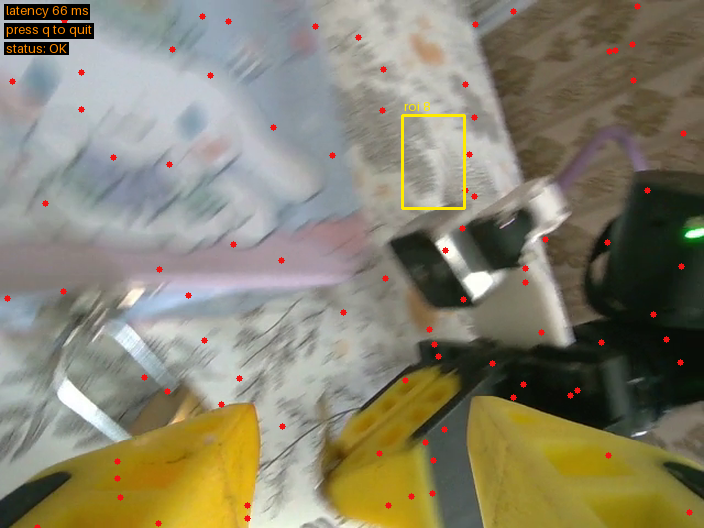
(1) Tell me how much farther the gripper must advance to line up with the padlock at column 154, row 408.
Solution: 0.045 meters ahead.
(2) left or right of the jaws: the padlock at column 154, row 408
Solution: My answer: left.
